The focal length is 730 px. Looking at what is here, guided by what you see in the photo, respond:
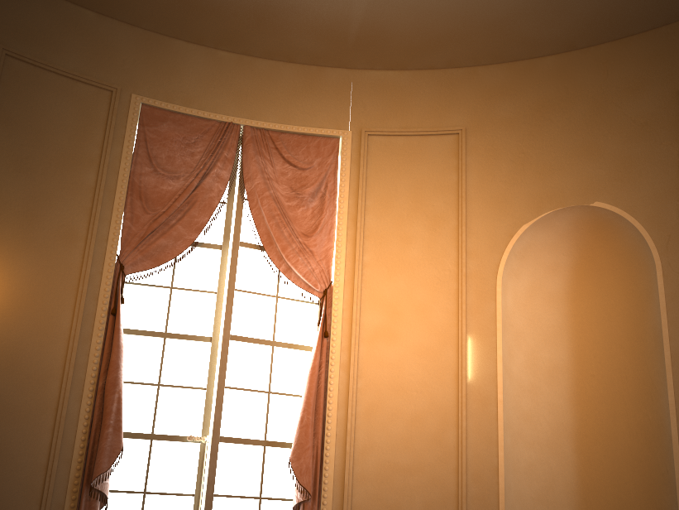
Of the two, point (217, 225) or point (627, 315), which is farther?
point (217, 225)

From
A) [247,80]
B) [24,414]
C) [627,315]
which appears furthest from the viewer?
[247,80]

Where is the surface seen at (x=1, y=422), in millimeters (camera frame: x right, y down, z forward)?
(-1750, 870, 3848)

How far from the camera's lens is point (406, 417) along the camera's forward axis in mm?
4273

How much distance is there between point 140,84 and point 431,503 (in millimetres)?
3164

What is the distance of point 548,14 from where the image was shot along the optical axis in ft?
15.0

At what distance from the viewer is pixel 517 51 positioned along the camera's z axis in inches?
194

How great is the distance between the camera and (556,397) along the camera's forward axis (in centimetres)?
448

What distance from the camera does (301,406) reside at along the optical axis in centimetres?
427

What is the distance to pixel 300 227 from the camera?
188 inches

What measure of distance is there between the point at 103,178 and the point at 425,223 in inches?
78.3

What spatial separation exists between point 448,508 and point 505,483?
36 cm

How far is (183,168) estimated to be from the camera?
4744 millimetres

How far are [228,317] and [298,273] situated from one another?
19.9 inches

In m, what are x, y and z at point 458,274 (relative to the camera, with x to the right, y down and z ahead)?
(0.74, 0.12, 4.55)

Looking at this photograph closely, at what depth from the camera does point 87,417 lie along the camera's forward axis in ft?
13.2

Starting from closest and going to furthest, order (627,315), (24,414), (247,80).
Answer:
(24,414) → (627,315) → (247,80)

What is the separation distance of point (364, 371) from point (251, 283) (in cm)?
93

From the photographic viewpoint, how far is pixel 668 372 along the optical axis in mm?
3854

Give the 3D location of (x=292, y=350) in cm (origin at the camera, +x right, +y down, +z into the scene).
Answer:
(-30, 61, 465)

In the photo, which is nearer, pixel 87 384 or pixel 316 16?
pixel 87 384

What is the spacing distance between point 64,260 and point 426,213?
2203 mm
